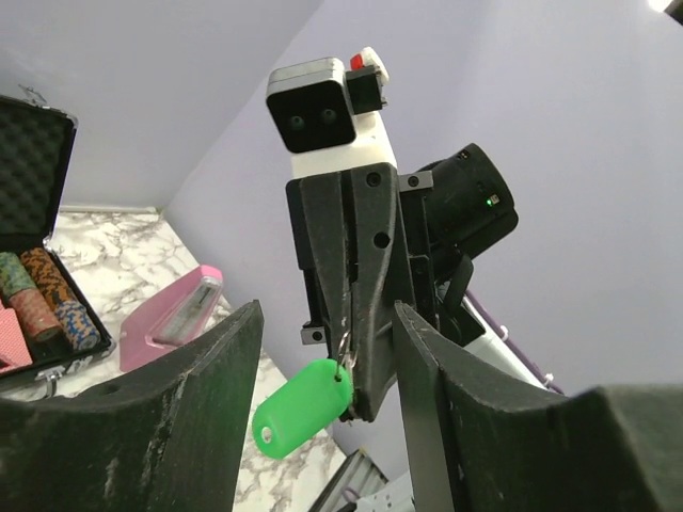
How distant is the spot at (511, 249) from the spot at (575, 82)? In mm, please. Answer: 295
How distant is the spot at (187, 200) from the spot at (107, 370)? In mm, please. Answer: 514
How distant is the spot at (53, 77) from the spot at (646, 88)? In mm, please. Answer: 902
At what distance from the camera does the spot at (575, 82) appear? In mm, please. Answer: 689
Camera-to-spot at (646, 88) range? In mm, please. Answer: 653
So how far away from us is the spot at (511, 249) in this picture? In mm, please. Answer: 756
How far is the spot at (107, 370) from me, looking through this camera? In mm, please. Answer: 626
